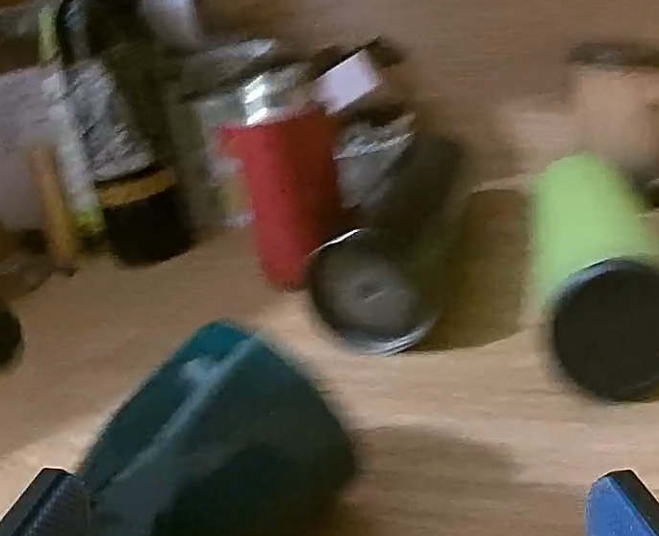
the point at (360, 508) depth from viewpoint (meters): 0.199
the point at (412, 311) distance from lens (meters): 0.278
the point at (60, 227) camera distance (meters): 0.481
